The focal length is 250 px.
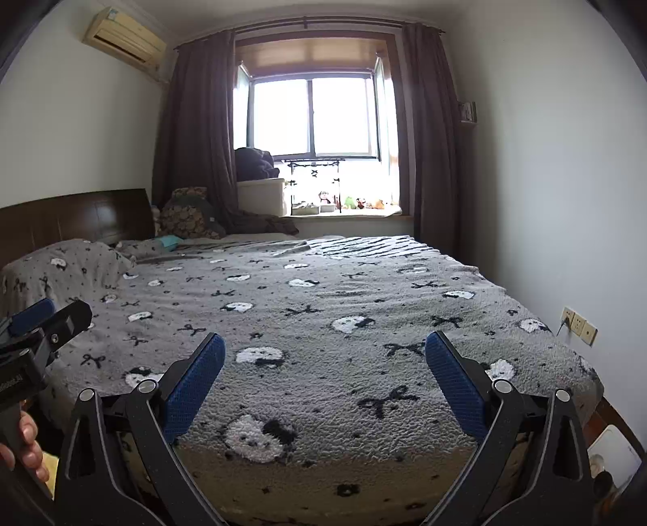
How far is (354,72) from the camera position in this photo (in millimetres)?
2110

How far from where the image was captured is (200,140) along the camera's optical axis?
1.620m

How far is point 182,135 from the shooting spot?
1.604 meters

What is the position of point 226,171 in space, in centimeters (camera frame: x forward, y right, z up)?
(167.8, -72.5, 71.1)

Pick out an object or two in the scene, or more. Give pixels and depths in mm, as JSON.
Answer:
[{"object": "blanket", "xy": [323, 291], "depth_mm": 718}]

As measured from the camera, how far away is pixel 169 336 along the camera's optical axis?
489 mm

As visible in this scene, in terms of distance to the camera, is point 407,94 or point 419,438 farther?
point 407,94

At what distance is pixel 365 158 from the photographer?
2.394 metres

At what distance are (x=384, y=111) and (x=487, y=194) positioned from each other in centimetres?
125.1

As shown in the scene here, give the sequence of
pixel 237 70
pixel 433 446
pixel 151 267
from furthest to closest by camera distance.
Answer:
1. pixel 237 70
2. pixel 151 267
3. pixel 433 446

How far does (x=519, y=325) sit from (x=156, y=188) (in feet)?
7.748

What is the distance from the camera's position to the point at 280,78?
7.071 ft

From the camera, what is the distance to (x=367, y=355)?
0.419 meters

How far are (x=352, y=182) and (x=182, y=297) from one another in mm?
2155

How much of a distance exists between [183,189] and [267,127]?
1185 millimetres

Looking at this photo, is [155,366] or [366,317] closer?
[155,366]

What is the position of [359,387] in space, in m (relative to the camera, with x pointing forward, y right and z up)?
(0.336, 0.054, -0.180)

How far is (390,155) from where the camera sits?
200.2 centimetres
